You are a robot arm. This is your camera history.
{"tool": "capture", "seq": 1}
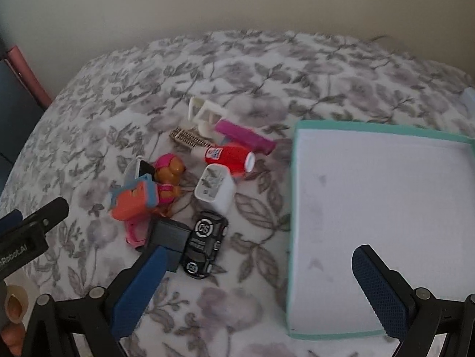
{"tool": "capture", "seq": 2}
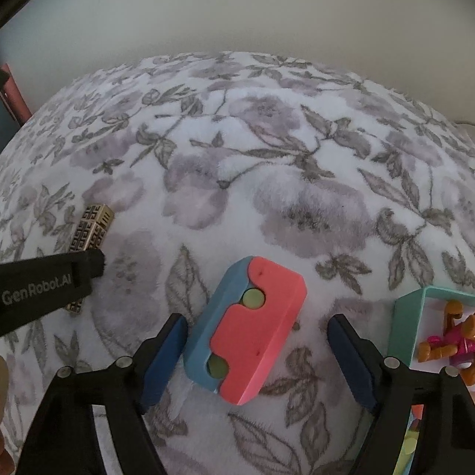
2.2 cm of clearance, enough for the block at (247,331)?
no
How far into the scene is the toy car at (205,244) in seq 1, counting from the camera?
20.8 cm
